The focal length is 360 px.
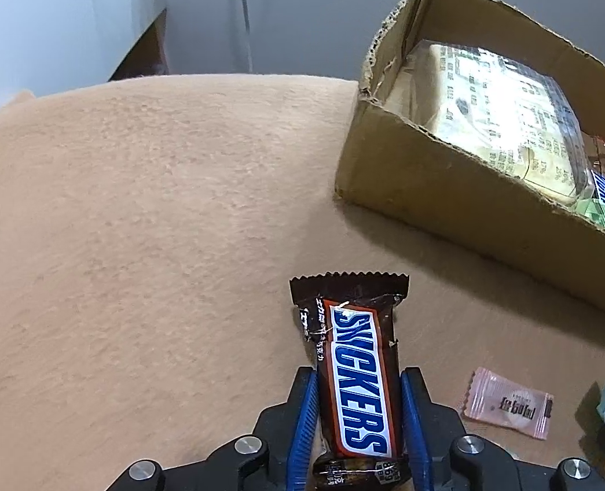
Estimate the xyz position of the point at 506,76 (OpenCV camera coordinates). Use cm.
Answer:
(10.9, -10.0, 16.0)

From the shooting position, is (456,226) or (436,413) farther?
(456,226)

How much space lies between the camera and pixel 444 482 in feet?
0.197

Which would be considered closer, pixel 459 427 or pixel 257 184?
pixel 459 427

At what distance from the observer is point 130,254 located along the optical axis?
0.148 m

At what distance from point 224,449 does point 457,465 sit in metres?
0.055

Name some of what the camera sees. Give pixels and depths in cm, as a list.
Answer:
- tan bench (105, 248): 14.9 cm

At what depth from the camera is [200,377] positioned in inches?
4.99

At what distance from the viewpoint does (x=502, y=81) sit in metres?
0.158

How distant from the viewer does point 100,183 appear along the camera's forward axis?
165 millimetres

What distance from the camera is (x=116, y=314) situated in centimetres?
13.6

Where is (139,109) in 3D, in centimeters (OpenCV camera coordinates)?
(-10.1, -8.3, 18.9)

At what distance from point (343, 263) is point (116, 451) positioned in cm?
12.5

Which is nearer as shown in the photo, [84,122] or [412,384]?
[412,384]

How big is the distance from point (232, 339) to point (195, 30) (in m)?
0.625

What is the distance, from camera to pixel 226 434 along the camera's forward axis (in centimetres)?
11.8

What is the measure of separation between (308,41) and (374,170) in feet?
1.808

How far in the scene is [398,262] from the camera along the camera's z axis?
15.1 centimetres
